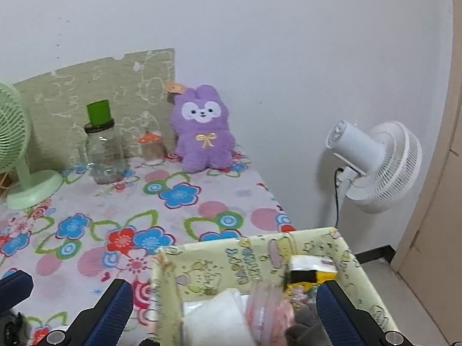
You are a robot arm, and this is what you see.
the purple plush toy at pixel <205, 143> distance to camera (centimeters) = 57.3
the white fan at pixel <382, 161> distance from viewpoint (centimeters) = 62.0
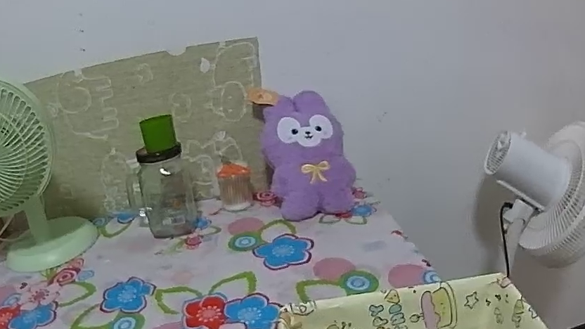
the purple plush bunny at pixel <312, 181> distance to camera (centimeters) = 66.0
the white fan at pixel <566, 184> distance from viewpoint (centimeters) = 61.9
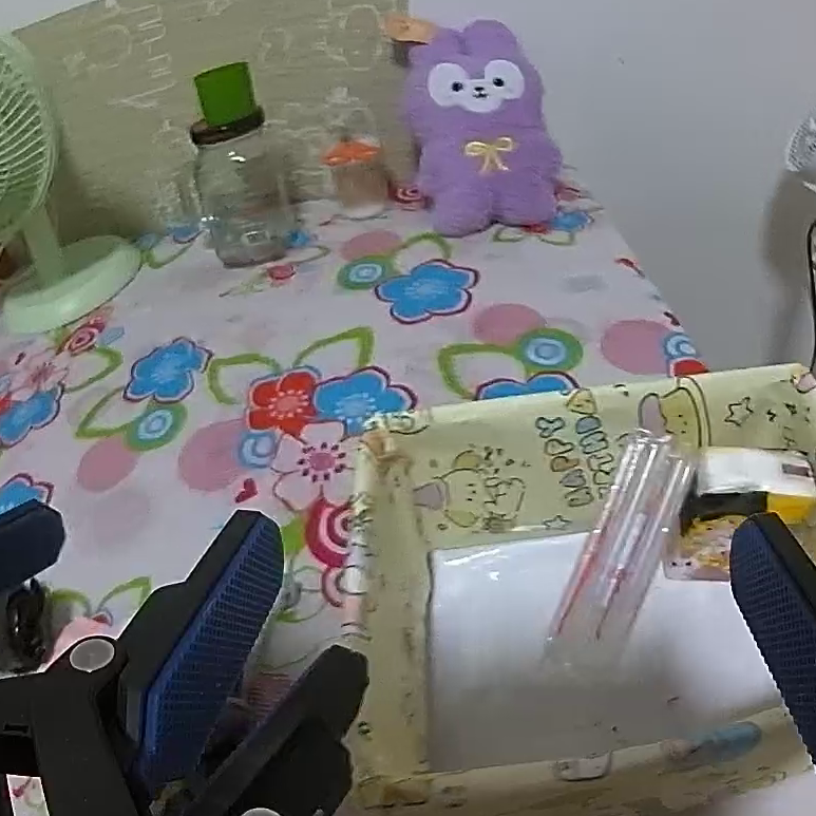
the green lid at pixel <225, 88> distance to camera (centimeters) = 49.7
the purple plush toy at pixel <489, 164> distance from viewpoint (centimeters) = 57.4
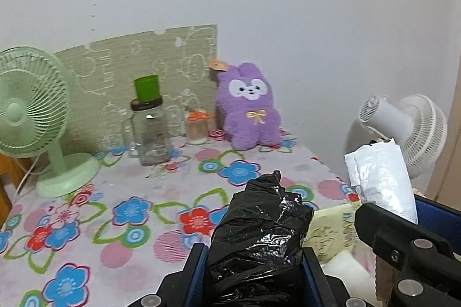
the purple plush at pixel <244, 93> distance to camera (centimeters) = 59.3
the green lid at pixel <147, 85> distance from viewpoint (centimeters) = 48.0
